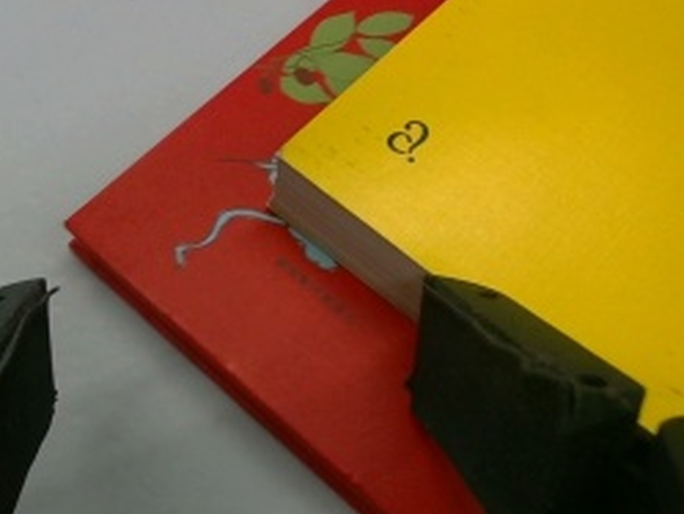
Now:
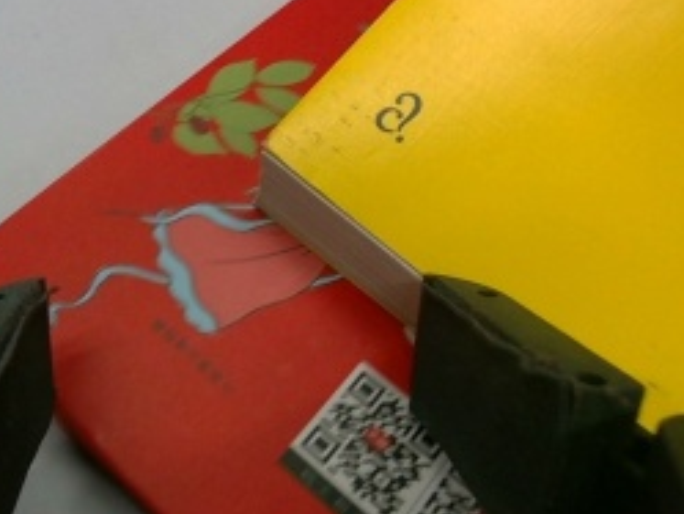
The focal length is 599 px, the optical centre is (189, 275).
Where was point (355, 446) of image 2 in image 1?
hidden
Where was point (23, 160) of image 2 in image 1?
[131, 116]
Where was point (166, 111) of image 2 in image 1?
[271, 63]
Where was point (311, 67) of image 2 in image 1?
[410, 17]
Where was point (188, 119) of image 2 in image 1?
[293, 70]
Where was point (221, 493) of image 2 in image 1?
[351, 414]
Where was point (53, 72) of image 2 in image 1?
[152, 32]
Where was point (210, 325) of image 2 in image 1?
[329, 262]
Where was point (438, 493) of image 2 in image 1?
hidden
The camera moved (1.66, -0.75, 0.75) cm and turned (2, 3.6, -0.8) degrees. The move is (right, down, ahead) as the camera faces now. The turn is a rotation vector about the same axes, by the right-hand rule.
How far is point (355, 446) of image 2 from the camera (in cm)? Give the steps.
In image 1: hidden, so can't triangulate
Estimated depth ~ 10.3 cm
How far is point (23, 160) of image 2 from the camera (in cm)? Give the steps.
In image 1: (131, 116)
Lens distortion: small
With the camera's turn undone = (131, 116) rotated by (-2, -3.6, 0.8) degrees = (95, 136)
Shift in x = 95 - 23 = 72 px
Pixels from centre = 95 - 189 = -94 px
Depth = (focal length * move right - pixels from centre * move ahead) / shift = (599 * 1.66 - (-94) * 0.75) / 72 = (994.34 - (-70.5)) / 72 = 1064.84 / 72 = 14.8 cm
